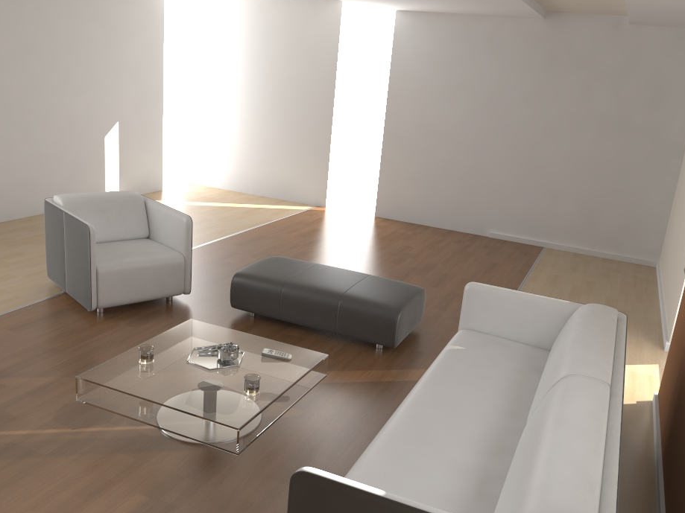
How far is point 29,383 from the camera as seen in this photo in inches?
143

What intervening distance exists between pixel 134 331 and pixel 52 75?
385 centimetres

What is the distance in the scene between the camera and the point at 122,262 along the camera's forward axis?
15.1ft

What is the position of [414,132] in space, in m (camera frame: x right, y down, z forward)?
(0.88, -1.52, 8.08)

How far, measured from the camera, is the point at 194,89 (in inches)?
363

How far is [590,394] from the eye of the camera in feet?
8.14

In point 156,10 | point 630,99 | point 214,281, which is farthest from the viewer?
point 156,10

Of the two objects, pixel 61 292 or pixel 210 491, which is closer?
pixel 210 491

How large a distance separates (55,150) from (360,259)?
3.51 meters

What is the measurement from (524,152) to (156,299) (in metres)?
4.62

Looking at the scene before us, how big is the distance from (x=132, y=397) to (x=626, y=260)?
597 centimetres

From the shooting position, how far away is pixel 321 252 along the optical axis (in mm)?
6685

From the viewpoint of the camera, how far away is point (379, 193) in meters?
8.45

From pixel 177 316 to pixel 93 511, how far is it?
7.06ft

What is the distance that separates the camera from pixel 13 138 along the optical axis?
21.9 feet

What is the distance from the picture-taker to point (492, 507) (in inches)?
91.2

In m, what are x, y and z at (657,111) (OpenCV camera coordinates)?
(3.35, -1.54, 6.97)

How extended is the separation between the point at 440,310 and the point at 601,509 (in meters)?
3.44

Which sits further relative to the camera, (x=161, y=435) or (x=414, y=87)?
(x=414, y=87)

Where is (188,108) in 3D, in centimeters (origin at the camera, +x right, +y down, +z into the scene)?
(-215, -207, 931)

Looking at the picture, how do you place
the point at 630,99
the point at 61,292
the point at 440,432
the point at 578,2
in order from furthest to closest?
the point at 630,99
the point at 578,2
the point at 61,292
the point at 440,432

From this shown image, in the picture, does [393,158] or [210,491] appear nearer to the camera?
[210,491]

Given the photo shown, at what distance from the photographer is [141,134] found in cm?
835
